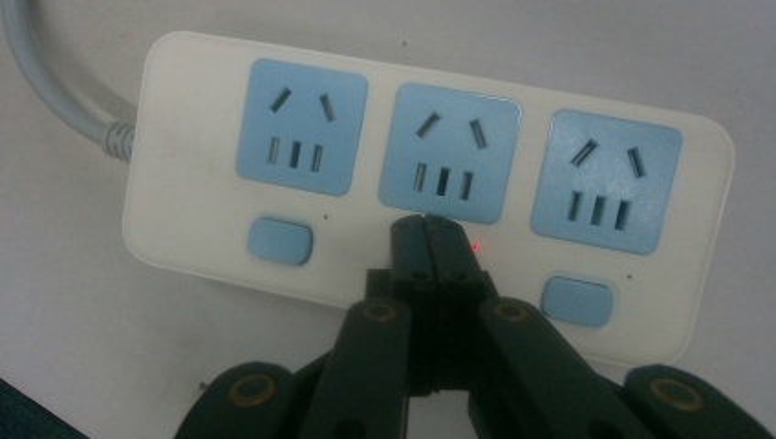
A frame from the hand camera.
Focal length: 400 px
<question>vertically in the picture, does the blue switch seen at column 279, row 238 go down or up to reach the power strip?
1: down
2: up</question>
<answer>2</answer>
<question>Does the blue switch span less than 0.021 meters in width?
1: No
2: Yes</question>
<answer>2</answer>
